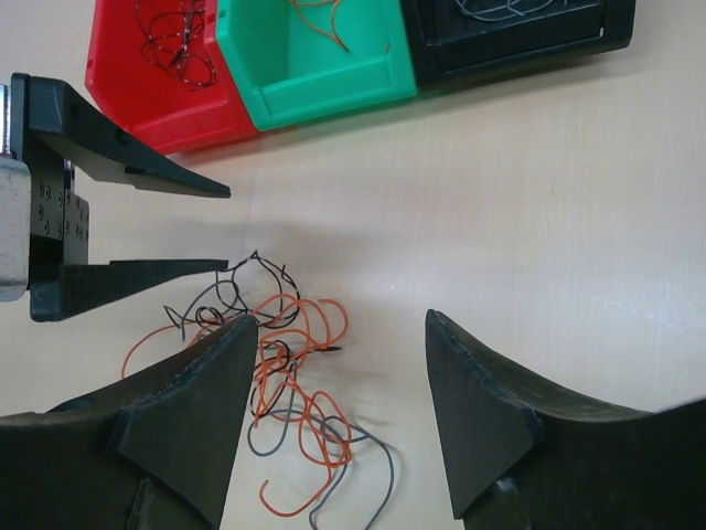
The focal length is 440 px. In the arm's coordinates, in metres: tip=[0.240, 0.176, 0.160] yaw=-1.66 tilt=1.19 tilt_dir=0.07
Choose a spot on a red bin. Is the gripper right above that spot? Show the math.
Red bin: pixel (172, 115)
Spot straight below the gripper: (430, 355)
Offset right in the picture ~ -0.174 m
Offset up in the picture ~ 0.184 m
Picture right, in the arm's axes = (cos(yaw), sin(yaw)) = (cos(-1.66), sin(-1.66)) = (-0.089, -0.996)
Picture up, in the arm's axes = (-sin(yaw), cos(yaw)) = (0.996, -0.089)
Move = offset right * picture right + offset up * picture up = -0.174 * (-0.089, -0.996) + 0.184 * (0.996, -0.089) = (0.199, 0.157) m
Goal = tip + move = (0.240, 0.176) + (0.199, 0.157) = (0.439, 0.333) m
Distance to move = sqrt(0.199**2 + 0.157**2) = 0.253 m
Lined up (within 0.02 m)? 0.253 >= 0.02, so no
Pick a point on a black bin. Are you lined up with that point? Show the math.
Black bin: pixel (459, 38)
Spot straight below the gripper: (430, 355)
Offset right in the picture ~ 0.041 m
Offset up in the picture ~ 0.179 m
Picture right, in the arm's axes = (cos(yaw), sin(yaw)) = (cos(-1.66), sin(-1.66)) = (-0.089, -0.996)
Picture up, in the arm's axes = (-sin(yaw), cos(yaw)) = (0.996, -0.089)
Move = offset right * picture right + offset up * picture up = 0.041 * (-0.089, -0.996) + 0.179 * (0.996, -0.089) = (0.175, -0.057) m
Goal = tip + move = (0.240, 0.176) + (0.175, -0.057) = (0.415, 0.119) m
Distance to move = sqrt(0.175**2 + (-0.057)**2) = 0.184 m
Lined up (within 0.02 m)? 0.184 >= 0.02, so no
